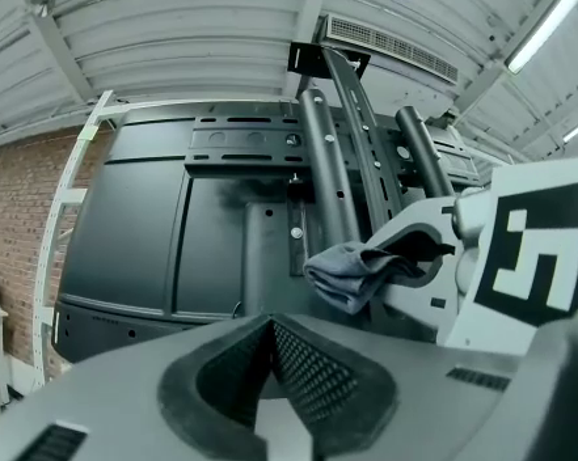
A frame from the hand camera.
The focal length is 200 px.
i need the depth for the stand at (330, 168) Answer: About 10.1 inches
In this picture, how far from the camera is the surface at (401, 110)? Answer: About 13.7 inches
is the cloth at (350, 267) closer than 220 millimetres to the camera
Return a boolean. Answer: True
